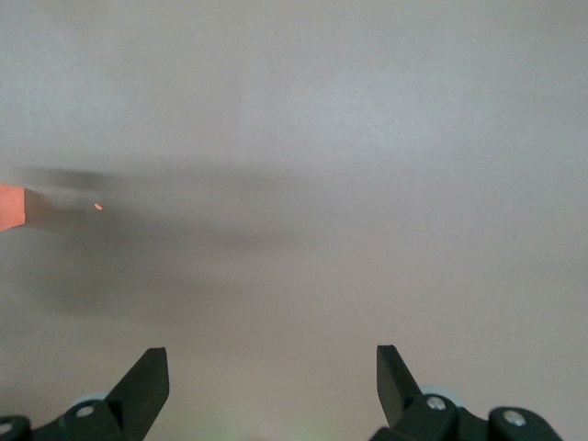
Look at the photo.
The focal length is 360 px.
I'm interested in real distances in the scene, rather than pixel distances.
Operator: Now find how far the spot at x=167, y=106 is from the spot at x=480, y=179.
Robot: Roughly 20.3 in.
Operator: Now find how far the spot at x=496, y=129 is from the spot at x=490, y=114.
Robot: Roughly 1.0 in.
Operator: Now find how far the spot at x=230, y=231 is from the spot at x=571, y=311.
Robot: Roughly 24.0 in.
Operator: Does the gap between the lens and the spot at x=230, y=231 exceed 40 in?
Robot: No.
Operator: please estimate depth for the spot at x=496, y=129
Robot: Roughly 21.7 in.
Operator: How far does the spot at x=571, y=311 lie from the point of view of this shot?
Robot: Roughly 24.2 in.
